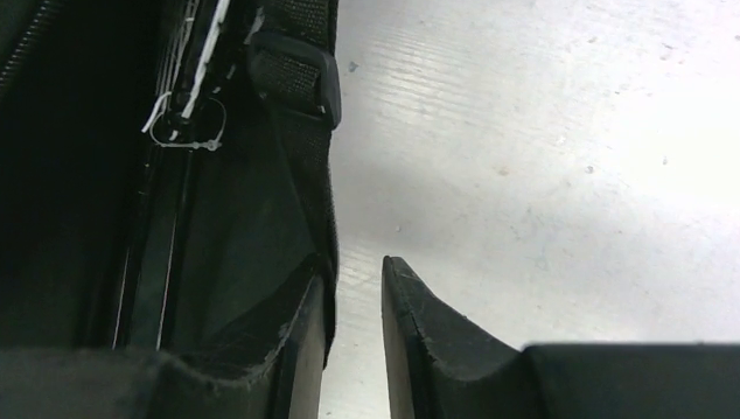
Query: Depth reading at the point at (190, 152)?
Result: approximately 0.252m
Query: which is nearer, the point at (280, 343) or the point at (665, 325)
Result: the point at (280, 343)
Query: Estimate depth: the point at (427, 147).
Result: approximately 0.258m
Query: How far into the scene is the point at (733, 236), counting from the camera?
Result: approximately 0.258m
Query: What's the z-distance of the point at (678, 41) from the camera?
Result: approximately 0.247m
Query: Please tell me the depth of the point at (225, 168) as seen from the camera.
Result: approximately 0.254m
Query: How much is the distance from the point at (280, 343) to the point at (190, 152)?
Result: approximately 0.193m
